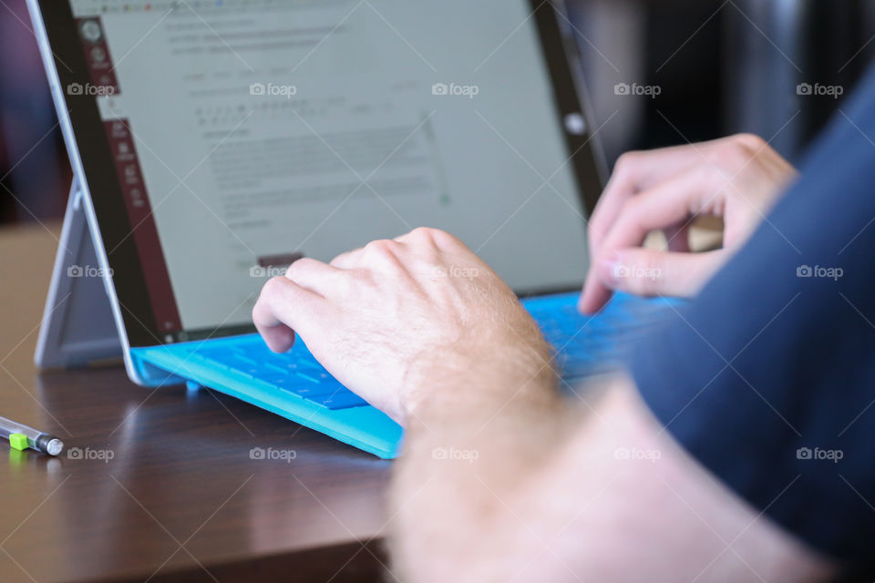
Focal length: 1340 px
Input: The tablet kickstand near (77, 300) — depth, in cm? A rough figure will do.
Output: That's 73 cm.
